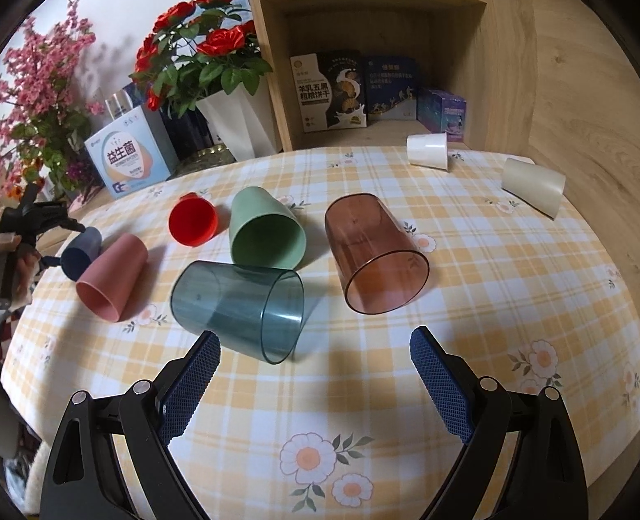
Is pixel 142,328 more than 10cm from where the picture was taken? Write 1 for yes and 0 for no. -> 1
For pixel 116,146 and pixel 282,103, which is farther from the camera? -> pixel 116,146
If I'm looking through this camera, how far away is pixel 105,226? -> approx. 42.8cm
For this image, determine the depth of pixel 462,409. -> approx. 6.1cm
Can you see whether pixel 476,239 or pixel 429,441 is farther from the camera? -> pixel 476,239
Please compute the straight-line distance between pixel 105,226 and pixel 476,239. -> approx. 70.1cm
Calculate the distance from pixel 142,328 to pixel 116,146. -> approx. 60.8cm
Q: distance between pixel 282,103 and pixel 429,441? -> approx. 50.6cm
